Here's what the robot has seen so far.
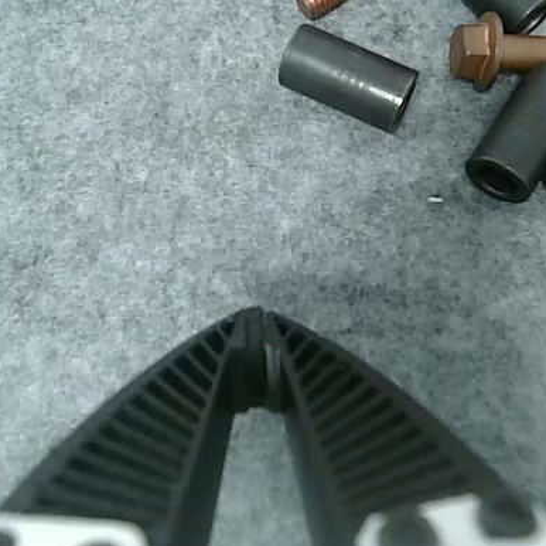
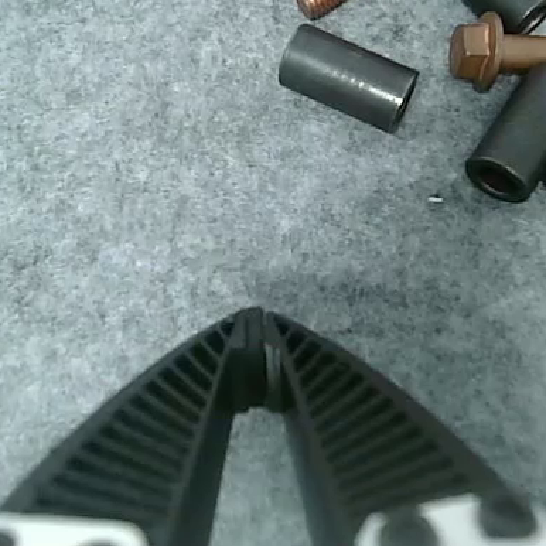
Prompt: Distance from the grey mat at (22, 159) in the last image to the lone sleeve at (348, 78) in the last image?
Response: About 9 centimetres.

